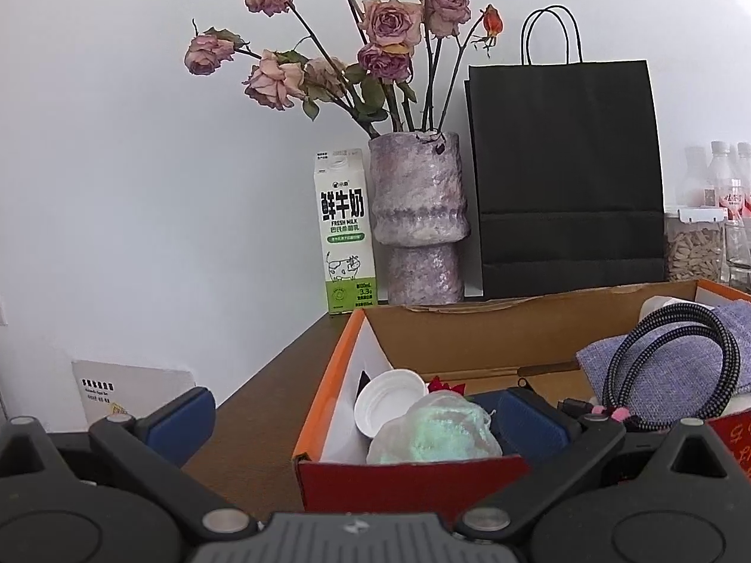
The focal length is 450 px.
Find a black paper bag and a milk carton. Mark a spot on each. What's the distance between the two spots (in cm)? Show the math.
Black paper bag: pixel (565, 139), depth ≈ 50.9 cm
Milk carton: pixel (339, 189), depth ≈ 61.0 cm
Difference across the image ≈ 29.6 cm
Depth difference = 61.0 - 50.9 = 10.1 cm
Total distance = √(difference across the image² + depth difference²) = √(29.6² + 10.1²) = 31.3 cm
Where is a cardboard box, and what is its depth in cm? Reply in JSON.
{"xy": [479, 346], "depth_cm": 36.9}
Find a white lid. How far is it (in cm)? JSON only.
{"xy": [392, 392], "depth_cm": 23.4}
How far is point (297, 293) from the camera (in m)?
0.769
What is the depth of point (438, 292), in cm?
59.5
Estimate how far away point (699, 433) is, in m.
0.074
